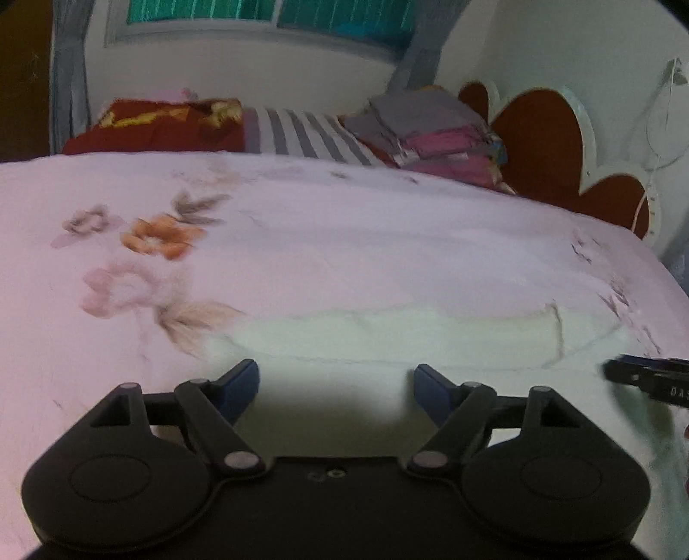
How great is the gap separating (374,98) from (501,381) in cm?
161.9

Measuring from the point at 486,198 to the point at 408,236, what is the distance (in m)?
0.215

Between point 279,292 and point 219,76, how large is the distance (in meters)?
1.617

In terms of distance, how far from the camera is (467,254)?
27.9 centimetres

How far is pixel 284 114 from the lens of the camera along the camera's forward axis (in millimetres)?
1409

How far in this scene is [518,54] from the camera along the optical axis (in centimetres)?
116.5

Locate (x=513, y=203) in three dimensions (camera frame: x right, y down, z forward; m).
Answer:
(0.269, -0.137, 0.431)

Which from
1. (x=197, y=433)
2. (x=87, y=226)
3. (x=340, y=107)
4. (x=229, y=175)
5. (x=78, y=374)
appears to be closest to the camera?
(x=197, y=433)

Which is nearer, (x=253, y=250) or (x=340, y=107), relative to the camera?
(x=253, y=250)

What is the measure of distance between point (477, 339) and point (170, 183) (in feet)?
0.906

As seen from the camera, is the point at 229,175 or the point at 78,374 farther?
the point at 229,175

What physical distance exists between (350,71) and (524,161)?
3.322 feet

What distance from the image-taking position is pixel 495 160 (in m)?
1.256

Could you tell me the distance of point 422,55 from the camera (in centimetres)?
137.4

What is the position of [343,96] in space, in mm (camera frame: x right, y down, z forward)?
(20, -1075, 1519)

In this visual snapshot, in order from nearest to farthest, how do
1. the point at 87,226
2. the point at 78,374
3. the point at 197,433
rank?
the point at 197,433
the point at 78,374
the point at 87,226

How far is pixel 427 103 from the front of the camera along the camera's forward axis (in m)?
1.292

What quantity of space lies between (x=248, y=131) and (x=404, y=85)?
939 mm

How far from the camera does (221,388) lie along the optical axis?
0.105 meters

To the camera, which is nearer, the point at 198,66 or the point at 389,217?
the point at 389,217

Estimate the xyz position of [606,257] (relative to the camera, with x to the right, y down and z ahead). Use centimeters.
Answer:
(50.2, -6.6, 44.4)

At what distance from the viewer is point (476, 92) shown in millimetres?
1440

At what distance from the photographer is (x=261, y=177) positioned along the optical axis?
281 mm
